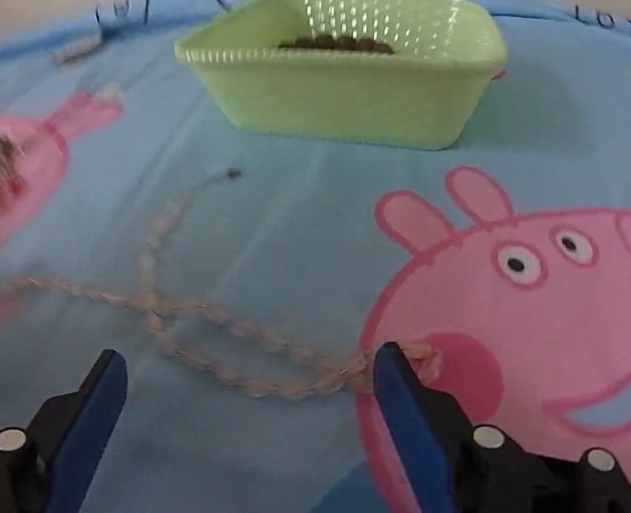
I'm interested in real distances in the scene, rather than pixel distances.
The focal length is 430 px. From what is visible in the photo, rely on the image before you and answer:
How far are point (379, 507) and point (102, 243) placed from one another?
0.507 ft

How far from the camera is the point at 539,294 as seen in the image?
143 mm

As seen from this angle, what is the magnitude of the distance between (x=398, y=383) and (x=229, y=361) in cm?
5.8

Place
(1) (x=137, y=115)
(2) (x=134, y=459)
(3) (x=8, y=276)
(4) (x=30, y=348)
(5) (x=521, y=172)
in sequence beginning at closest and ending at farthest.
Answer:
(2) (x=134, y=459)
(4) (x=30, y=348)
(3) (x=8, y=276)
(5) (x=521, y=172)
(1) (x=137, y=115)

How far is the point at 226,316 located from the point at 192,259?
3.3 centimetres

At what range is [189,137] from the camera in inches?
9.15

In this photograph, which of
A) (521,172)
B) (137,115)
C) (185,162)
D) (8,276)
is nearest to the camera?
(8,276)

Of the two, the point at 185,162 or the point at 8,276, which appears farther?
the point at 185,162

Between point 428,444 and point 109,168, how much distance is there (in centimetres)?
21.5

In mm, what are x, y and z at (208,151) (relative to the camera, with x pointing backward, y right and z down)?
(-220, -57, -57)

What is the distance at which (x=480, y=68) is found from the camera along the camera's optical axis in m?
0.158

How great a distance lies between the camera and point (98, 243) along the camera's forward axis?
0.174m

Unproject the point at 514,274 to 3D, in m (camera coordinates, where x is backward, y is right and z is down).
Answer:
(-0.150, 0.077, 0.007)

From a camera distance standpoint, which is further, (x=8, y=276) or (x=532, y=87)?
(x=532, y=87)

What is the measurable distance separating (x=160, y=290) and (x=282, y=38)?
0.766 feet

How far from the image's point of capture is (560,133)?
0.717ft

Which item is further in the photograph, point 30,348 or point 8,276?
point 8,276

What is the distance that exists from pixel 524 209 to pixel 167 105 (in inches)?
9.13

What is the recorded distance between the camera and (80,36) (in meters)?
0.434

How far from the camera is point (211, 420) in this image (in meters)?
0.119

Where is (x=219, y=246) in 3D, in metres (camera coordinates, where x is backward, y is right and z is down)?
(-0.169, -0.039, -0.004)

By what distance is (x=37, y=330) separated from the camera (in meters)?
0.141

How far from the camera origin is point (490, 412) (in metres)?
0.117
